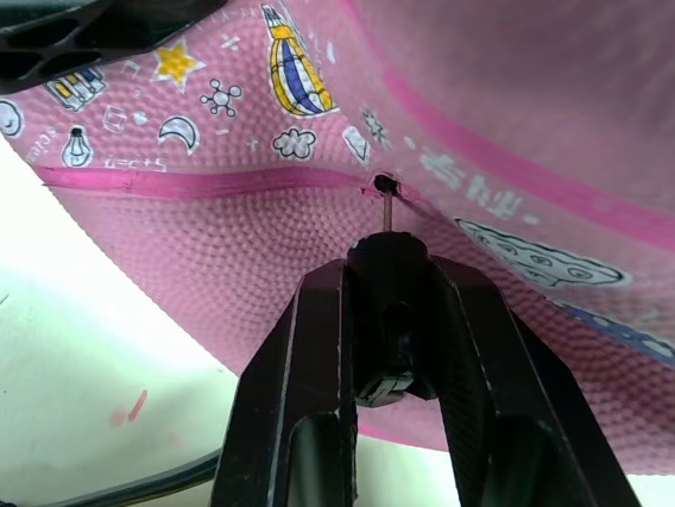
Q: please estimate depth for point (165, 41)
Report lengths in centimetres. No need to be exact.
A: 10
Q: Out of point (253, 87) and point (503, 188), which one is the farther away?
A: point (253, 87)
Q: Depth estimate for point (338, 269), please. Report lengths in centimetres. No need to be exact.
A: 9
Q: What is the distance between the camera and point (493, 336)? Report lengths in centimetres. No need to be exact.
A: 7
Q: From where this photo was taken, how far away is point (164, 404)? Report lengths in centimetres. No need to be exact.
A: 21
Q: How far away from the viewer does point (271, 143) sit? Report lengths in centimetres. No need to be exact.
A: 11
